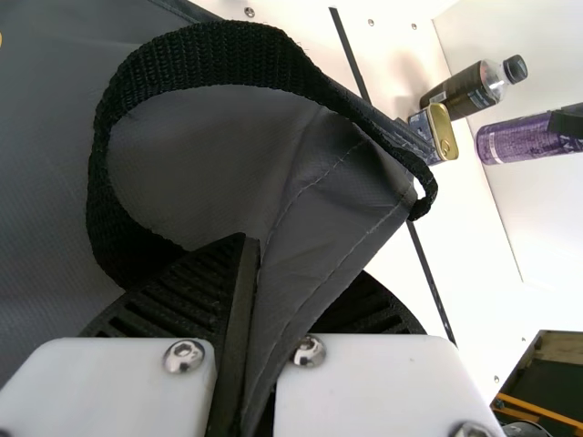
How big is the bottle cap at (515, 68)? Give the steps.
Real span ≈ 4.0 cm
Endpoints: (510, 57), (521, 80)
Span in pixels = √((521 − 510)² + (80 − 57)²) = 25 px
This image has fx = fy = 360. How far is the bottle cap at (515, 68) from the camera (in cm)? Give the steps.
Distance from the camera = focal length × real span / span in pixels = 360 × 4.0 / 25 = 57.6 cm
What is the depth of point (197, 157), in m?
0.294
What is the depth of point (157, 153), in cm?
27.7
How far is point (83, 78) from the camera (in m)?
0.262
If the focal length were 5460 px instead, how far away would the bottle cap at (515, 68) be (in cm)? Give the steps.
Distance from the camera = focal length × real span / span in pixels = 5460 × 4.0 / 25 = 873.6 cm
